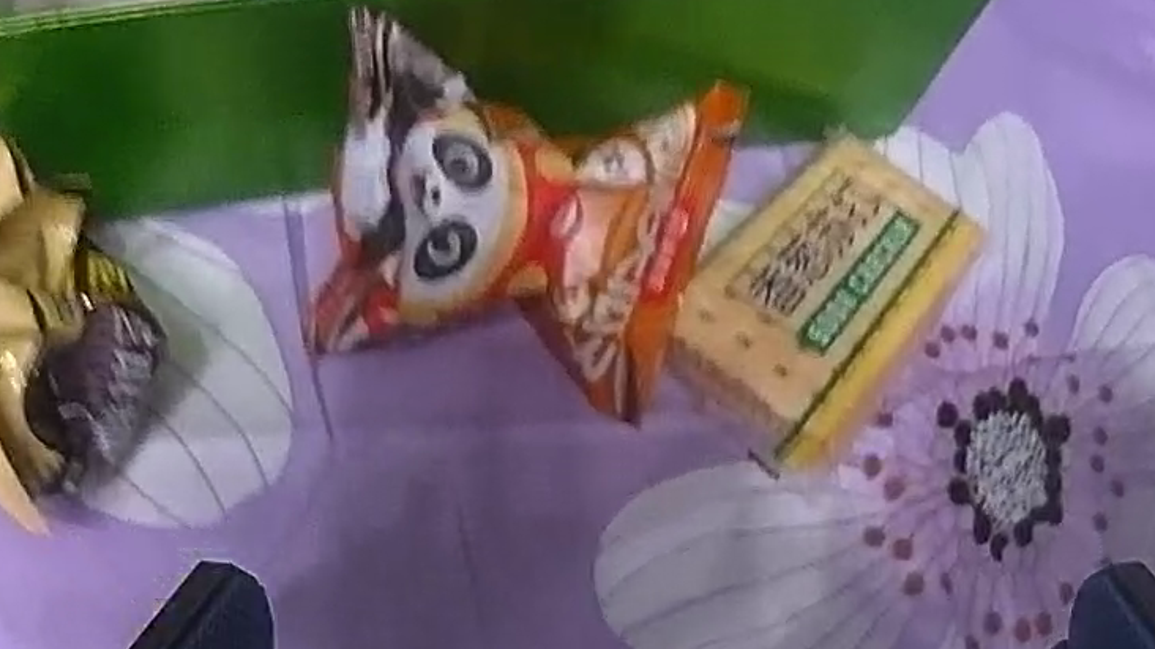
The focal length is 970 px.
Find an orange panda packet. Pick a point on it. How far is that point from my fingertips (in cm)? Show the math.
Where the fingertips would meet: at (672, 541), depth ~ 13.1 cm
Orange panda packet: at (459, 210), depth ~ 19.2 cm
Ahead = object depth - fingertip depth = 19.2 - 13.1 = 6.1 cm
Right of the fingertips ~ -4.3 cm
Down from the fingertips ~ -5.0 cm
Straight-line distance = sqrt(ahead**2 + right**2 + down**2) = sqrt(6.1**2 + (-4.3)**2 + (-5.0)**2) = 9.0 cm
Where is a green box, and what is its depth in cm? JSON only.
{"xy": [161, 103], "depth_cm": 19.0}
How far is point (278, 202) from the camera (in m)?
0.23
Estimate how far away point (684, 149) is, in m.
0.21
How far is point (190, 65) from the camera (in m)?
0.18
